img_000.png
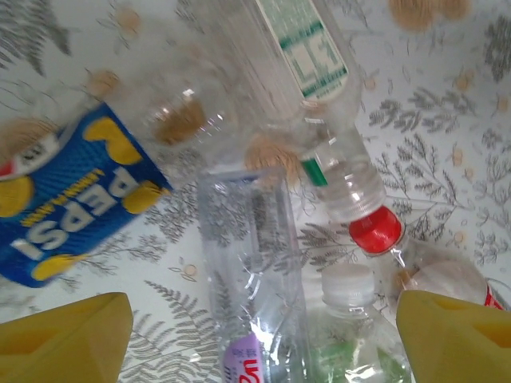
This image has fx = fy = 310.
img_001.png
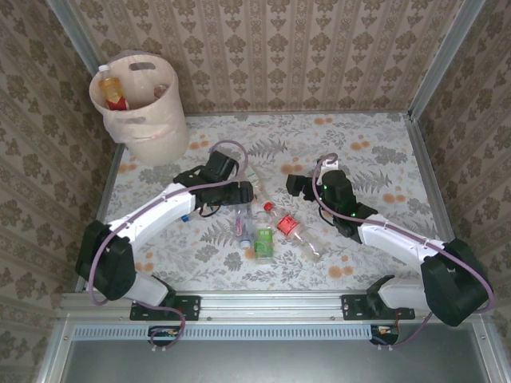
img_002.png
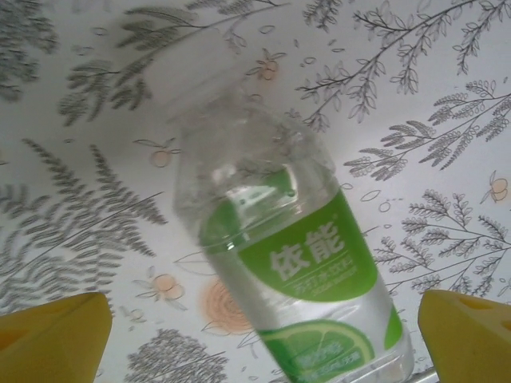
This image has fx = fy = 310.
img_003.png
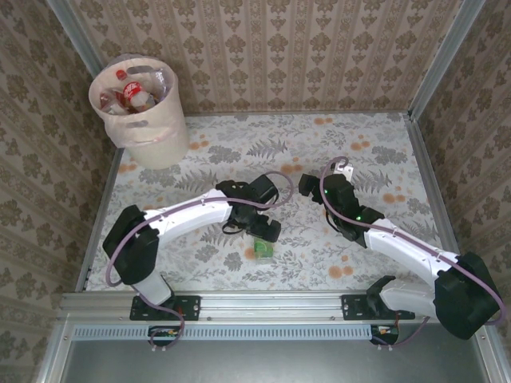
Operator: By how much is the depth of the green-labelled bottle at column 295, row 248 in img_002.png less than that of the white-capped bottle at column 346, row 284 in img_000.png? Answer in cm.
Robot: 8 cm
